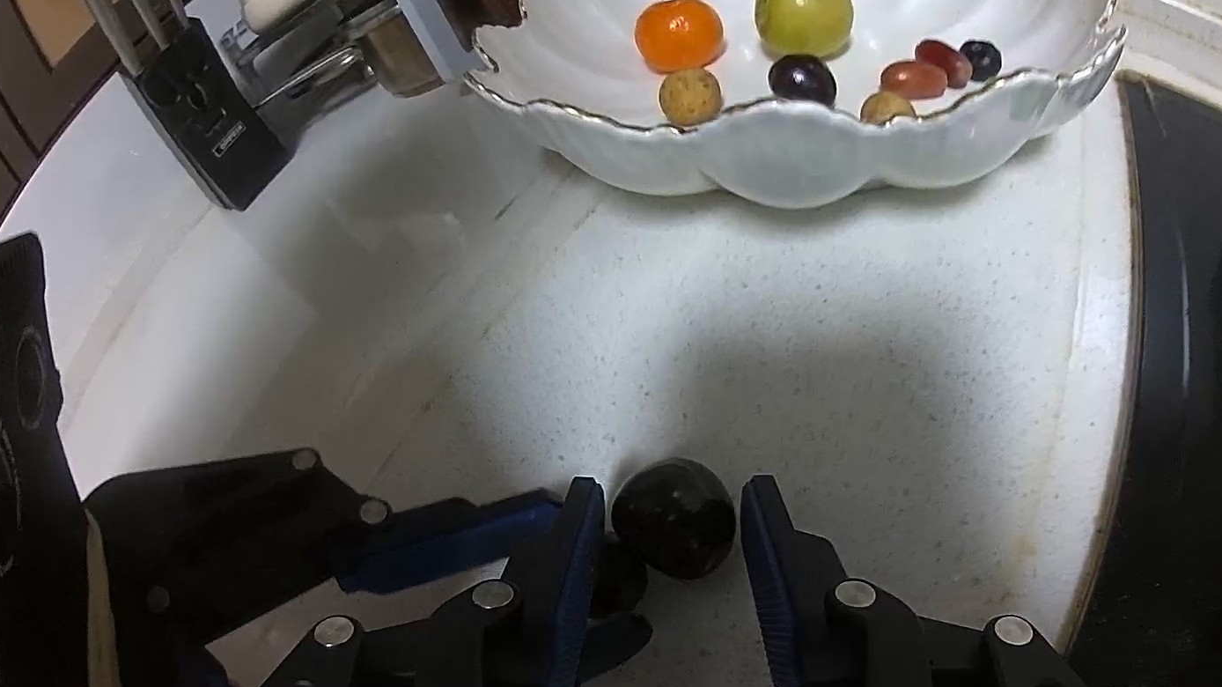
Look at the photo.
(1) Would the lens need a shorter focus distance for the green plum than for the dark blueberry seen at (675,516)?
Solution: no
(2) Would a gripper nudging the green plum straight to the image's vertical midline push it left or right?
Solution: left
(3) With scissors working up from the picture's bottom, which of the dark blueberry or the green plum do they reach first?
Solution: the dark blueberry
(4) Stretching a string straight from the camera to each, which of the green plum or the dark blueberry needs more string?
Solution: the green plum
(5) Measuring sideways from the green plum, which edge of the frame, right or left, could a ruler reach only in the longest distance?
Solution: left
